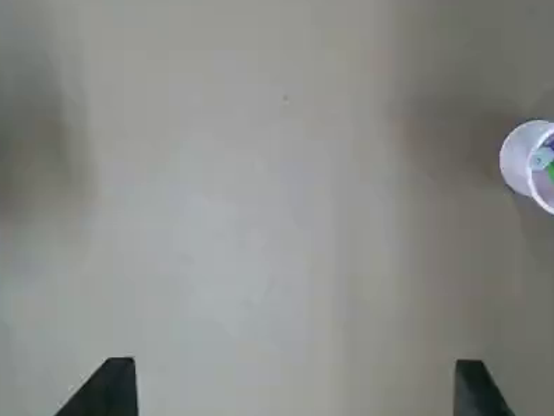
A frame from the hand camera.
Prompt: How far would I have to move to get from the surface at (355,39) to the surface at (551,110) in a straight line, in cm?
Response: 22.3 centimeters.

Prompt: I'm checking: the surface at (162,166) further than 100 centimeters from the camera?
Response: No.

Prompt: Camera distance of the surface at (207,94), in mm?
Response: 583 millimeters.

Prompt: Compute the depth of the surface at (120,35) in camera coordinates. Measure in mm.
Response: 580 millimeters.

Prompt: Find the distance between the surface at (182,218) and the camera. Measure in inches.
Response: 24.1 inches.

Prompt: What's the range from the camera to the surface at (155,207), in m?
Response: 0.613 meters.

